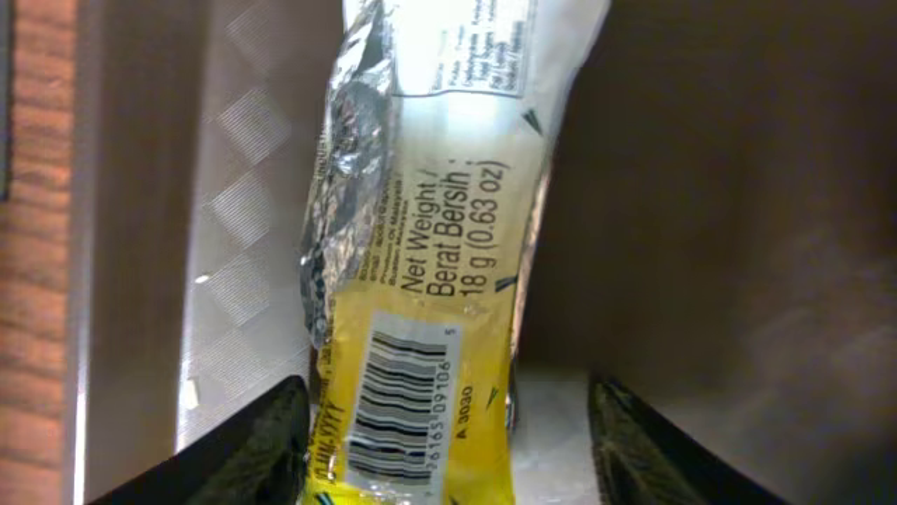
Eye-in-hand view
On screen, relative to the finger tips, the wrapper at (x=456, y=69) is higher.
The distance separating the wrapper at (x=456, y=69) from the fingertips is 6.8 cm.
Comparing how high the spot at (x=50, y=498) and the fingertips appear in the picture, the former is lower.
